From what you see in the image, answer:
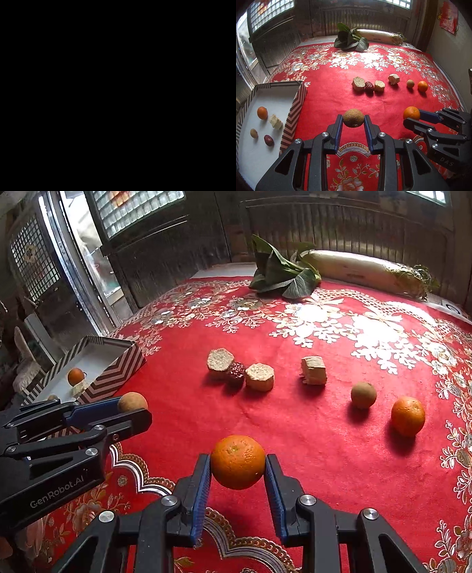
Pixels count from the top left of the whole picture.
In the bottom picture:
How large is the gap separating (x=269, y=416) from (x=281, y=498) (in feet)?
0.358

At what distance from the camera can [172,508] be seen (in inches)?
2.66

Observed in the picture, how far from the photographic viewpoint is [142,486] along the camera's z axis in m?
0.152

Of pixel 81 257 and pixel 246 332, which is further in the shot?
pixel 81 257

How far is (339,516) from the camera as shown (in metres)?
0.065

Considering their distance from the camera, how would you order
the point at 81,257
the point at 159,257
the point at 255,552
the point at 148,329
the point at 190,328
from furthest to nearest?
1. the point at 81,257
2. the point at 159,257
3. the point at 148,329
4. the point at 190,328
5. the point at 255,552

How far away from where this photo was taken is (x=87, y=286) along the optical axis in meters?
1.459

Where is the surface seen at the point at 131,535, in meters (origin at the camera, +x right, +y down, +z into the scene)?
(-0.039, 0.055, 0.055)

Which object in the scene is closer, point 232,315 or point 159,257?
point 232,315

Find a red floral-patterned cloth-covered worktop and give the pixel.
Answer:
[317, 437]

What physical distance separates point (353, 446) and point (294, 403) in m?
0.067

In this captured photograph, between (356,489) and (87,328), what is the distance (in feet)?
7.371

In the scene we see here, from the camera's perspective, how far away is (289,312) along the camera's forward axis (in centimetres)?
30.7

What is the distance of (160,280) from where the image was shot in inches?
36.48

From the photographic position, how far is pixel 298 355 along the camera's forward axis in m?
0.235

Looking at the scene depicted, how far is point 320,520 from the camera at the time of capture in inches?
2.33

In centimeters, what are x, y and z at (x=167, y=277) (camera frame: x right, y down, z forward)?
(-32.3, -51.4, 88.9)

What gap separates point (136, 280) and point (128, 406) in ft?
3.792
